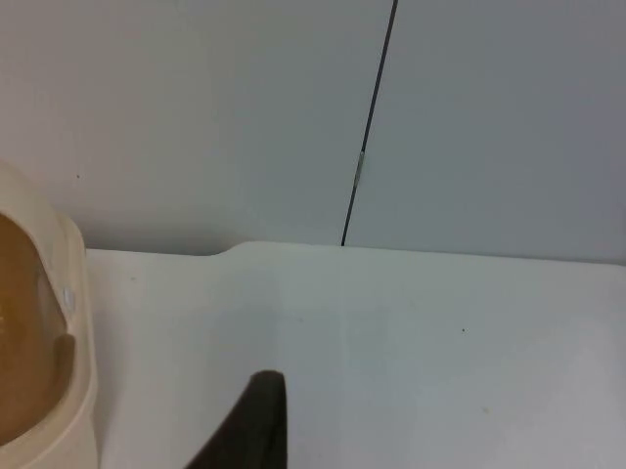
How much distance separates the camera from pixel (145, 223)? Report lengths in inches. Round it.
27 in
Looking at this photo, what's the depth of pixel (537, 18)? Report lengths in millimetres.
502 mm
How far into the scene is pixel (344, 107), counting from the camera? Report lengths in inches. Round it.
22 in
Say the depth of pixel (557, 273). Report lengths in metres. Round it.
0.74 m
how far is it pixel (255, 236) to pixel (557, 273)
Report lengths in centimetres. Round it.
37 cm
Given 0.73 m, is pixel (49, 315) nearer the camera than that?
Yes
